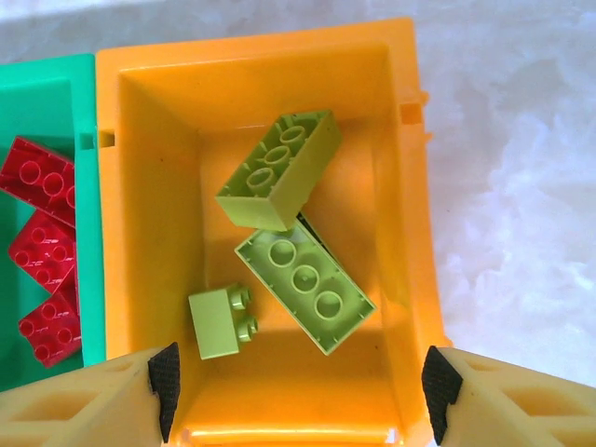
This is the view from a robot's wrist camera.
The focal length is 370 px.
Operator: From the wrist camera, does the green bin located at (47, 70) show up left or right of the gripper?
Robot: Left.
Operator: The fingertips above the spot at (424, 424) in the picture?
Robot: Yes.
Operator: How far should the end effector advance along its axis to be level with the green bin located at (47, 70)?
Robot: 8.8 centimetres.
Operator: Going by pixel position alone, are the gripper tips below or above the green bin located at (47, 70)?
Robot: Below.
